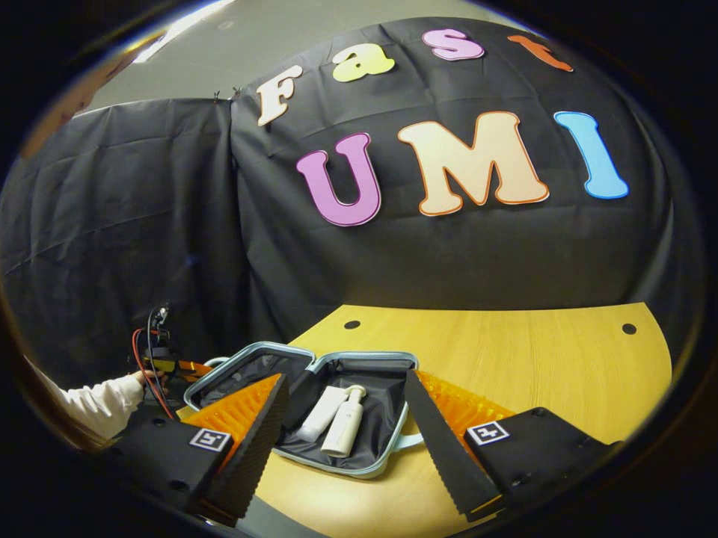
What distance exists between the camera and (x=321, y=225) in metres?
0.827

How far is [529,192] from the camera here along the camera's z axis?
474mm

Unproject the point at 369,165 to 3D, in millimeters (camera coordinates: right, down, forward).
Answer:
(36, -353, 658)

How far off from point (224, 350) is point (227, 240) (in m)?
0.566

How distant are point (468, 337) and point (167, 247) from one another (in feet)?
3.645

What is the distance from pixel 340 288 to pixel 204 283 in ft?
1.880

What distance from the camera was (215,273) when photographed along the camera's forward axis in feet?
2.822

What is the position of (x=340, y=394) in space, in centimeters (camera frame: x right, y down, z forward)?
(-3.4, 29.1, 42.4)

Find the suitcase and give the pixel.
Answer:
[345,407]

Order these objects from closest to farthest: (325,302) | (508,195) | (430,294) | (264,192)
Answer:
(508,195) → (430,294) → (264,192) → (325,302)

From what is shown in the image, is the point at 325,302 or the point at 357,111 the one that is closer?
the point at 357,111

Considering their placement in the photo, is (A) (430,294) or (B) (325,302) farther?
(B) (325,302)

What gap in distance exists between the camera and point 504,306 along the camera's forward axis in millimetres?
611

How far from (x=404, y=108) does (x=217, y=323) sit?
1173 mm

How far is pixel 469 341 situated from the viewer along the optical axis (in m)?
0.546

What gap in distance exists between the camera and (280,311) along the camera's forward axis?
1002 mm

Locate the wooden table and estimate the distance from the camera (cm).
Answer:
[540,359], 38.5 cm

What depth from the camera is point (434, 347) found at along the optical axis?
56.3 centimetres

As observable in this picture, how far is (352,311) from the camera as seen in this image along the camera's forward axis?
87.4cm
